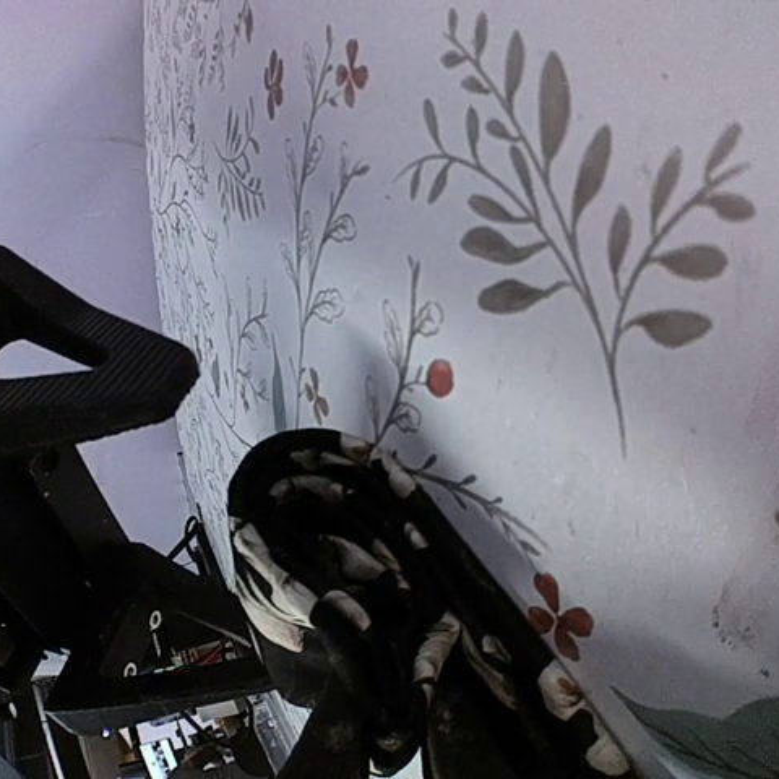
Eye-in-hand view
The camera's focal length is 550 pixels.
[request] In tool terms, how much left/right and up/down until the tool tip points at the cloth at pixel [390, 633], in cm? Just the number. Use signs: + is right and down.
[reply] (-0.1, -2.1)
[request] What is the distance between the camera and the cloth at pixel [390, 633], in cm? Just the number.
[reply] 7.7
